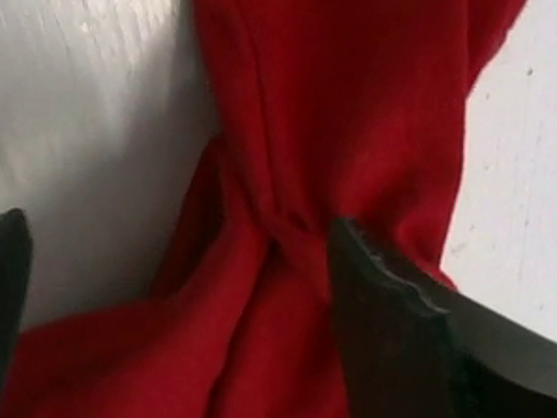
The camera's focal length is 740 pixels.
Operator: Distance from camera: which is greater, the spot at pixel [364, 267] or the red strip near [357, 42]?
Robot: red strip near [357, 42]
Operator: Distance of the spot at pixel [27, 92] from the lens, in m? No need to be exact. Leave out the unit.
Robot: 0.15
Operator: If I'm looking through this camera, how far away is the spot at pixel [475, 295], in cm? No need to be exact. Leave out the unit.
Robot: 31
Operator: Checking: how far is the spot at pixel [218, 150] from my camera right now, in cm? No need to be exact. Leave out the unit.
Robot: 17
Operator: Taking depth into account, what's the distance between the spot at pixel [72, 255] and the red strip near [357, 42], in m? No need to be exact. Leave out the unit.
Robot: 0.08
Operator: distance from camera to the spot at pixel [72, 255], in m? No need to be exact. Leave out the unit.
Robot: 0.17
